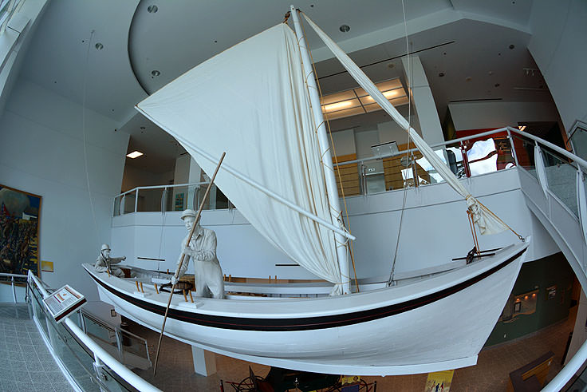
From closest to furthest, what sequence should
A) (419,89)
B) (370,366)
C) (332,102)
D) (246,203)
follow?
(370,366) → (246,203) → (419,89) → (332,102)

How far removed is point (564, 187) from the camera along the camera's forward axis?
3.64 m

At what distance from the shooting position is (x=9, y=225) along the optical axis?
7172mm

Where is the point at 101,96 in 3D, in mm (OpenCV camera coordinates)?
(-6411, -3332, 9516)

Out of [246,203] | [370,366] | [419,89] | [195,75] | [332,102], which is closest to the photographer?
[370,366]

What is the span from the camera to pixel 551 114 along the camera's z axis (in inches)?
376

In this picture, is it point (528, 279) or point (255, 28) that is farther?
point (255, 28)

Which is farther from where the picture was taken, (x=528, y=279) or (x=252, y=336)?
(x=528, y=279)

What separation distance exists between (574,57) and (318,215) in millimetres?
5722

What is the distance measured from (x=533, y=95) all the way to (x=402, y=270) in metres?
9.10

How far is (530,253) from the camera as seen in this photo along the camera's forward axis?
3.84m

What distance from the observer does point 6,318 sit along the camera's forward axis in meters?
4.21

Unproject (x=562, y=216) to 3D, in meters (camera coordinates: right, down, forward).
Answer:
(3.40, 0.26, 3.59)

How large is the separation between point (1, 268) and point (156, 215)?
11.6ft

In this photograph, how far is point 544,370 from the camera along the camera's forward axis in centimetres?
470

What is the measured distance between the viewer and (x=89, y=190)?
934 centimetres

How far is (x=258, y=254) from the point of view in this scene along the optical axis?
20.7 feet

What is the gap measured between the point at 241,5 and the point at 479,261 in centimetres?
754

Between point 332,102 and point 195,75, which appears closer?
point 195,75

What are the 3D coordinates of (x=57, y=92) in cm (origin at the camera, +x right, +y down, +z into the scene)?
(-748, -328, 901)

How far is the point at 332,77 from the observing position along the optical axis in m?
8.82

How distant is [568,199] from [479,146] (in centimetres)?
132

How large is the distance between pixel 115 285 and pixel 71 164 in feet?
22.7
